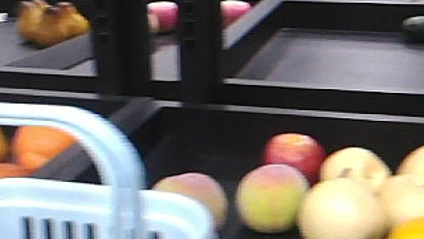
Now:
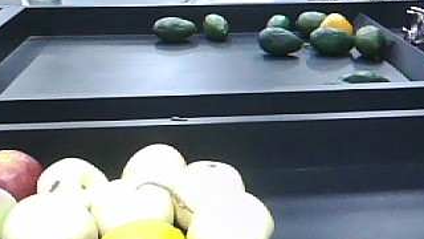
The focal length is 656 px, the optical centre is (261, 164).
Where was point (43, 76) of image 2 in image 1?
[301, 66]
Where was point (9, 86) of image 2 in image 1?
[273, 73]
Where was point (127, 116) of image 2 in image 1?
[396, 112]
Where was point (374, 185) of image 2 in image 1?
out of view
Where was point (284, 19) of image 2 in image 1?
out of view
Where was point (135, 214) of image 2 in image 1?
out of view
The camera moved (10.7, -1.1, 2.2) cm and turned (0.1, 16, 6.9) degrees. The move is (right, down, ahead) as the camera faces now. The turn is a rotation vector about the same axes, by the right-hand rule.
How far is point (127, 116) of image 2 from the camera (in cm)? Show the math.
Same point in image 1: (396, 112)
Lens distortion: small
Without the rotation = (396, 112) rotated by (-0.1, -16, -6.9) degrees = (204, 109)
Shift in x = 204 − 127 = 77 px
Pixels from centre = 204 − 261 = -57 px
Depth = (focal length × move right − pixels from centre × move ahead) / shift = (656 × 10.7 − (-57) × 2.2) / 77 = (7019.2 − (-125.4)) / 77 = 7144.6 / 77 = 92.8 cm
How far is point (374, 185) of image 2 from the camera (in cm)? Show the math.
Same point in image 1: out of view, so can't triangulate
Depth ≈ 83.4 cm
